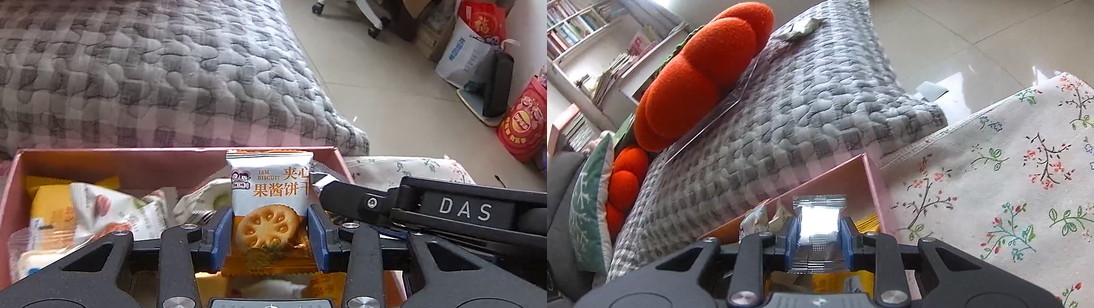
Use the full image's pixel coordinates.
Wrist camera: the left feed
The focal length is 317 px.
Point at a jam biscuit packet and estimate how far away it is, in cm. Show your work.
Location: (269, 203)
Opposite edges: (268, 151), (269, 274)
Size in pixels = sqrt((269 - 268)^2 + (274 - 151)^2) = 123 px
Physical size: about 6.3 cm
Depth = focal length * physical size / size in pixels = 317 * 6.3 / 123 = 16.2 cm
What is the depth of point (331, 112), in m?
0.314
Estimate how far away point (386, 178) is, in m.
0.324
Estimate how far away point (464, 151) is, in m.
1.075
